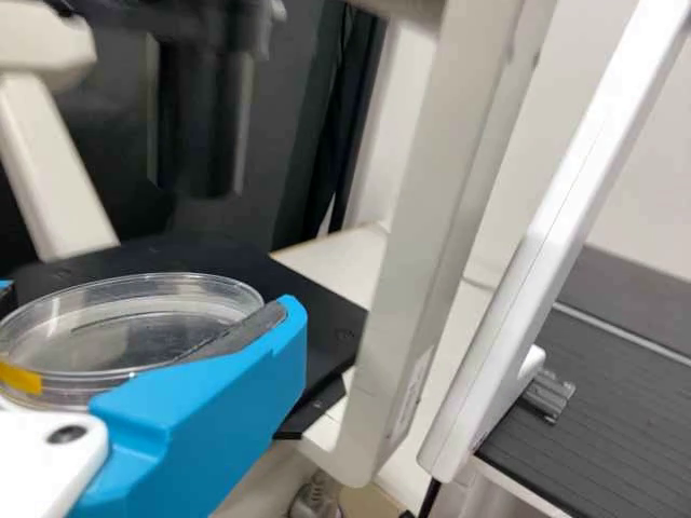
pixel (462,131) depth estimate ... 0.175 metres
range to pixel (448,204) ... 0.184 metres
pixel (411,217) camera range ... 0.193 metres
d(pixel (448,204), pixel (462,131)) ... 0.027 metres
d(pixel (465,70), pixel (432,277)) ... 0.078 metres
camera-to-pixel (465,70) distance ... 0.169 metres
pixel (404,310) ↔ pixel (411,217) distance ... 0.040 metres
